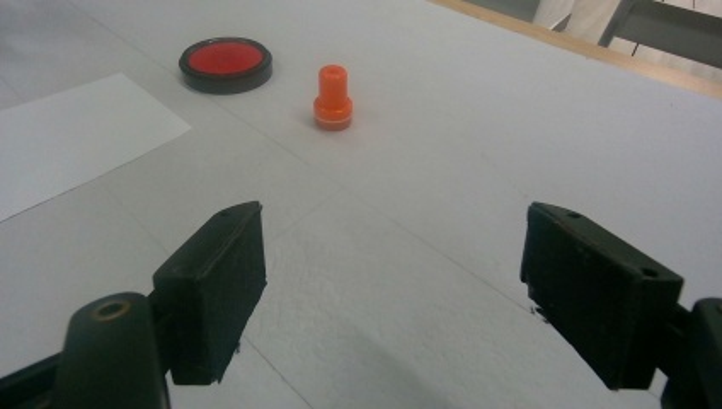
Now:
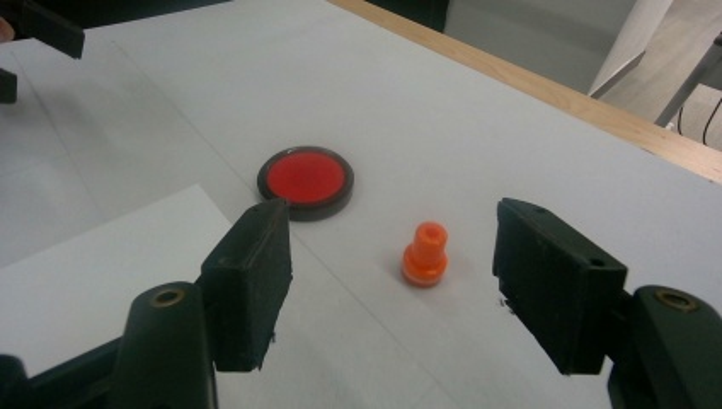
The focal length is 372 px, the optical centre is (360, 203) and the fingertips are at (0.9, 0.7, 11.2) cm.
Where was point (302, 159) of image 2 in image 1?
[223, 47]
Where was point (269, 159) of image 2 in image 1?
[190, 47]
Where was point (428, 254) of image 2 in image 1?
[332, 91]
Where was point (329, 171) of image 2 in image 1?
[248, 53]
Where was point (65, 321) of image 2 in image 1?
out of view
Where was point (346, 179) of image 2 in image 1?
[264, 58]
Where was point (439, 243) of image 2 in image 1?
[340, 78]
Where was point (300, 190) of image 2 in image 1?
[220, 67]
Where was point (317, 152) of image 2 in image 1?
[237, 41]
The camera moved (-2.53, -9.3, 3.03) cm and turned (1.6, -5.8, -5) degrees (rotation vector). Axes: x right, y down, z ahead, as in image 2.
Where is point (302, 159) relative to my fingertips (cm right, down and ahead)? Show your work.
Same point in image 1: (223, 47)
Lens distortion: small
With the camera's turn undone = (223, 47) rotated by (-1.6, 5.8, 5) degrees = (279, 54)
Disparity in y = 54 − 159 = -105 px
Pixels from centre = 54 − 203 = -149 px
Depth = (focal length × move down − pixels from centre × move ahead) ÷ disparity = (372 × (-9.3) − (-149) × 3.03) ÷ (-105) = (-3459.6 − (-451.47)) ÷ (-105) = -3008.13 ÷ (-105) = 28.6 cm
Right of the camera = (x − centre x) × depth ÷ focal length = (302 − 360) × 28.6 ÷ 372 = -4.5 cm
Down from the camera = (y − centre y) × depth ÷ focal length = (159 − 203) × 28.6 ÷ 372 = -3.4 cm
Offset = (right, down, depth) − fingertips = (-4.5, -3.4, 28.6) − (0.9, 0.7, 11.2) = (-5.4, -4.1, 17.4) cm
Between the fingers? no
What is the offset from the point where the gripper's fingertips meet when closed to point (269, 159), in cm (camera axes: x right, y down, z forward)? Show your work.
Same point in image 1: (190, 47)
Lens distortion: small
With the camera's turn undone = (190, 47) rotated by (-1.6, 5.8, 5) degrees = (248, 53)
Disparity in y = 53 − 159 = -106 px
Pixels from centre = 53 − 203 = -150 px
Depth = (focal length × move down − pixels from centre × move ahead) ÷ disparity = (372 × (-9.3) − (-150) × 3.03) ÷ (-106) = (-3459.6 − (-454.5)) ÷ (-106) = -3005.1 ÷ (-106) = 28.3 cm
Right of the camera = (x − centre x) × depth ÷ focal length = (269 − 360) × 28.3 ÷ 372 = -6.9 cm
Down from the camera = (y − centre y) × depth ÷ focal length = (159 − 203) × 28.3 ÷ 372 = -3.3 cm
Offset = (right, down, depth) − fingertips = (-6.9, -3.3, 28.3) − (0.9, 0.7, 11.2) = (-7.8, -4.0, 17.1) cm
Between the fingers? no
